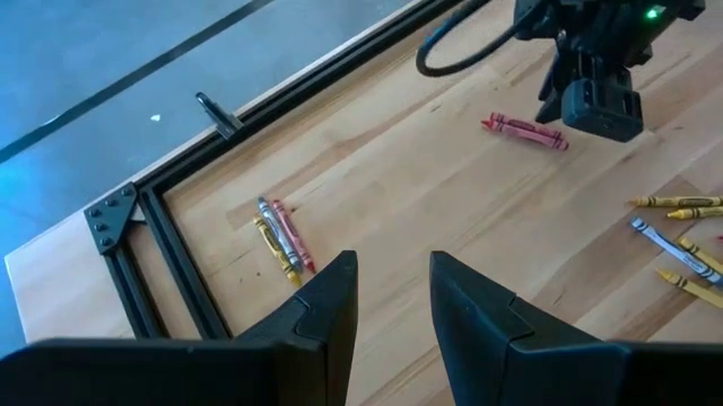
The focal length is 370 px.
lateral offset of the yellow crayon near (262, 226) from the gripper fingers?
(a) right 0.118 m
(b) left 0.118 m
(b)
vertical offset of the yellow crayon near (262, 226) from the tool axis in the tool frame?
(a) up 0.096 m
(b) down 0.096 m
(b)
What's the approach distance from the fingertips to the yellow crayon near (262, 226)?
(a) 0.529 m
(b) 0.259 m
(b)
